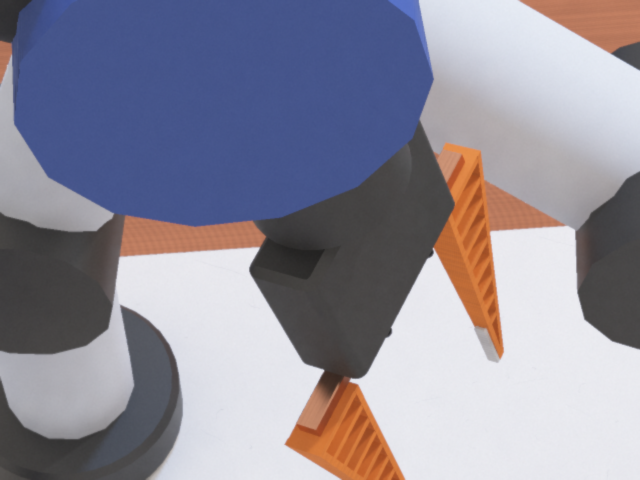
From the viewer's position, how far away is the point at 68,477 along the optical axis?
106.2 cm

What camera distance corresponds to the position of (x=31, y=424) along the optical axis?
1.072 metres

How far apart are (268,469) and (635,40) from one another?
372 millimetres

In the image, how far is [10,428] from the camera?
3.541 ft

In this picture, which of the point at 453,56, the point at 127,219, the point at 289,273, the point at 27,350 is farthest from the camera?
the point at 127,219

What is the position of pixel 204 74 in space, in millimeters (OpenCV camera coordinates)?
(-30, -42, 496)

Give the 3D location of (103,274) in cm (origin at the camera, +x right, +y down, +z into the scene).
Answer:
(-10.4, 1.7, 92.6)

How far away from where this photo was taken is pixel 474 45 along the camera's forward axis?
769mm

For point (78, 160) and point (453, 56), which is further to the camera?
point (453, 56)

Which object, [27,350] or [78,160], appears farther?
[27,350]

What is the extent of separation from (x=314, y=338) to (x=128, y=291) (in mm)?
543

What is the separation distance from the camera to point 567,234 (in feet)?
3.911

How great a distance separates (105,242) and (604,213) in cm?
26.4

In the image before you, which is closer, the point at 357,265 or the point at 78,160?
the point at 78,160

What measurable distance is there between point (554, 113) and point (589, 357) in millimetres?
390

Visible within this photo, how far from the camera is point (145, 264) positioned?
118.5cm

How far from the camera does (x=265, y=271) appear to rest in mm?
620

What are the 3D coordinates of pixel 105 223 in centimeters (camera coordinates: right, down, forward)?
(-10.4, -0.8, 93.7)

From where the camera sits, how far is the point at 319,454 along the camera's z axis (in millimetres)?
655

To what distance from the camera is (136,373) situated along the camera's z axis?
1.099 m

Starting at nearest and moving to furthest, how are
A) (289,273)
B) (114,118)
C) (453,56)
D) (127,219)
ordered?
(114,118) < (289,273) < (453,56) < (127,219)

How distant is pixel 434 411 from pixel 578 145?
0.371 m

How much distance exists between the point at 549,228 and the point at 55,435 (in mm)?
334
